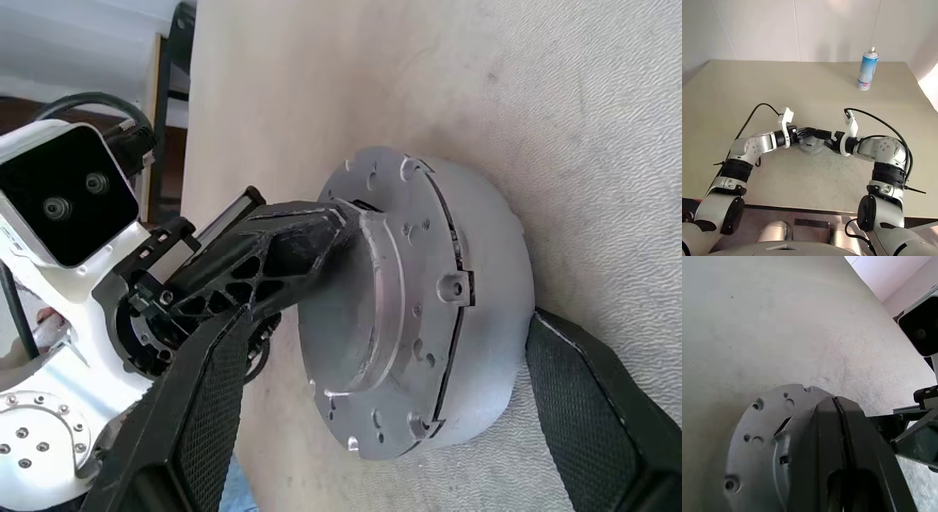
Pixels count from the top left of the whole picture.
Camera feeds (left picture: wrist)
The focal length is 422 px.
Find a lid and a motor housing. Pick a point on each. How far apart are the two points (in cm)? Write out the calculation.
Lid: at (397, 280), depth ~ 10.4 cm
Motor housing: at (493, 280), depth ~ 9.2 cm
Gap in the image plane ~ 1.9 cm
Depth gap = 10.4 - 9.2 = 1.2 cm
Distance = sqrt(gap in the image plane**2 + depth gap**2) = sqrt(1.9**2 + 1.2**2) = 2.2 cm
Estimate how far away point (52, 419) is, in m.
0.170
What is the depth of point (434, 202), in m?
0.096
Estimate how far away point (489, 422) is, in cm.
10.4
